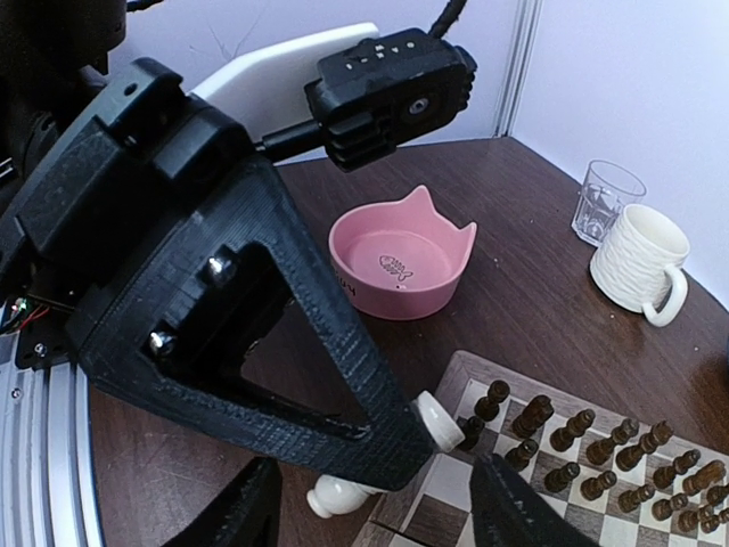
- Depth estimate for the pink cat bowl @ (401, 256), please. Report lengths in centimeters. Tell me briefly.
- 38.1 cm from the camera.
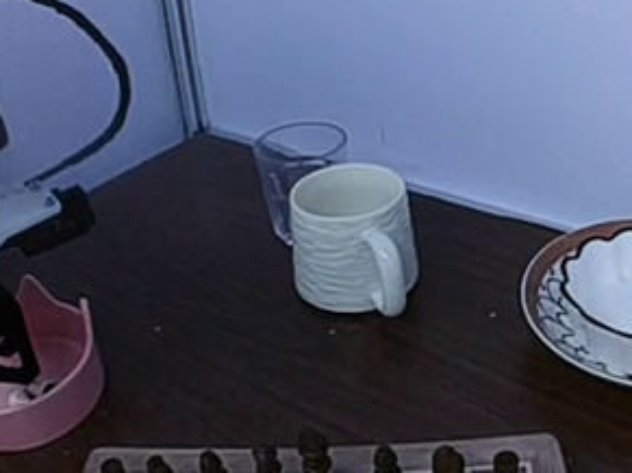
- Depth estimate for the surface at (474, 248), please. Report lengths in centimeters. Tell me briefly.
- 63.5 cm from the camera.
